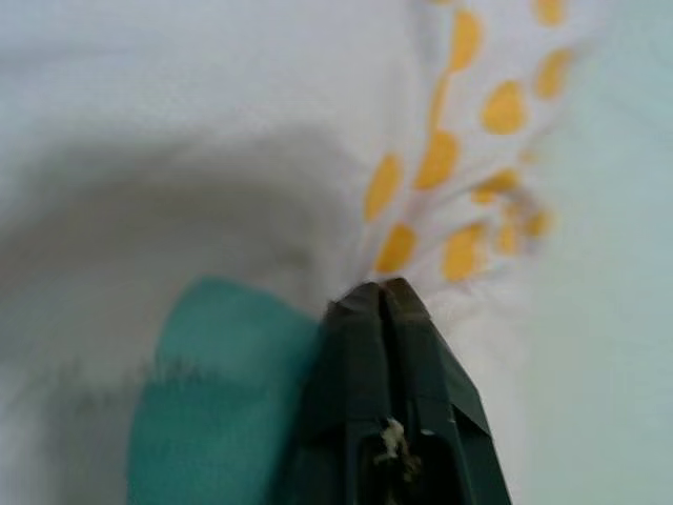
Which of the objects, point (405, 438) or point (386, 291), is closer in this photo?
point (405, 438)

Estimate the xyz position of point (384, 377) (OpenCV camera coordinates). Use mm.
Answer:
(8, 21, 70)

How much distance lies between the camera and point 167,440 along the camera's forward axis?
7.3cm

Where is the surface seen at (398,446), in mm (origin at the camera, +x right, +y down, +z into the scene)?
(9, 29, 64)

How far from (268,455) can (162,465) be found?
0.69 inches

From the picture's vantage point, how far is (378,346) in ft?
0.246

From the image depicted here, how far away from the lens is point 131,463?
0.226 ft

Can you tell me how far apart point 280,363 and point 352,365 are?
16 millimetres

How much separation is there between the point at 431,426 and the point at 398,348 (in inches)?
0.58

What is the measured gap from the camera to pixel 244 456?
2.74 inches

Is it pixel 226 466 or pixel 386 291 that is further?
pixel 386 291

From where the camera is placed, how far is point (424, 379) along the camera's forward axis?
2.73 inches

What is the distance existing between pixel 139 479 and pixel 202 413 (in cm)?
1.3

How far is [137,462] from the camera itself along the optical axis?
0.230ft

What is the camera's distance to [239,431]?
0.233 ft

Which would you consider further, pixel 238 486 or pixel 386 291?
pixel 386 291

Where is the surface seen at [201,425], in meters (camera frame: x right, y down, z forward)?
(-0.023, 0.030, 0.073)

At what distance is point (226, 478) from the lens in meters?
0.067

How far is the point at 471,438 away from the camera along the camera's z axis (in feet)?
0.217
